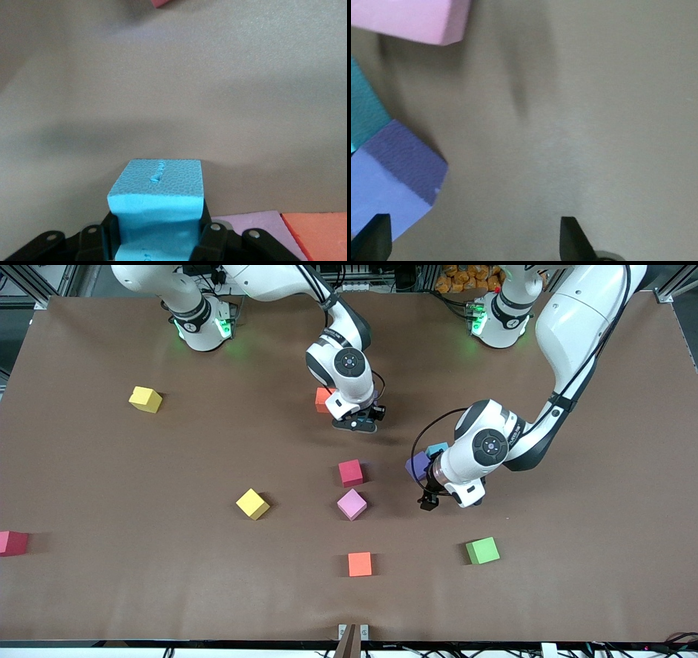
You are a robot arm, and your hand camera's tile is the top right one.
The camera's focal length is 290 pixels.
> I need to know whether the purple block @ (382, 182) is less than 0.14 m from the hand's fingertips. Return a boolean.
True
